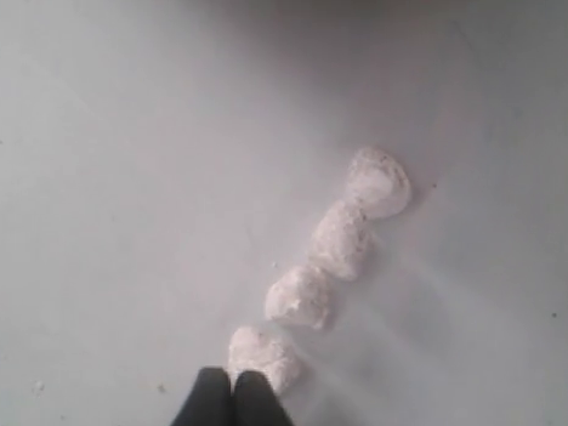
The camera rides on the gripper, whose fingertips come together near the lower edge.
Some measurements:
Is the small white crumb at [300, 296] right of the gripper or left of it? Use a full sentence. With respect to the fingers, the small white crumb at [300, 296] is located on the right.
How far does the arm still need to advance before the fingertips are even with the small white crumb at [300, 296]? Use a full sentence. The fingertips would draw even with the small white crumb at [300, 296] after a forward move of 4.6 centimetres.
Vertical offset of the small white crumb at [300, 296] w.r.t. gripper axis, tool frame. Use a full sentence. In the gripper's frame, the small white crumb at [300, 296] sits relative to its pointing line, up or down, at 0.8 centimetres up.
